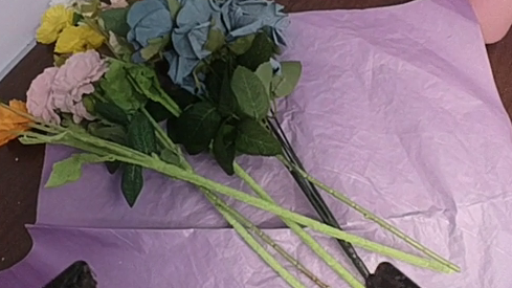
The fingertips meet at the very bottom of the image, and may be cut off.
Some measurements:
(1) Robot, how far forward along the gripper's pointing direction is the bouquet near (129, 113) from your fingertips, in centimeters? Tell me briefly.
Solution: 24.3 cm from the fingertips.
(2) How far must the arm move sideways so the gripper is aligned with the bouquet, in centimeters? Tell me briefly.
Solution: About 10.2 cm left.
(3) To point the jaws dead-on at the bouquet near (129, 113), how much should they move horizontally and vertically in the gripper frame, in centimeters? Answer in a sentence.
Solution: You'd move 10.2 cm left and 6.3 cm down.
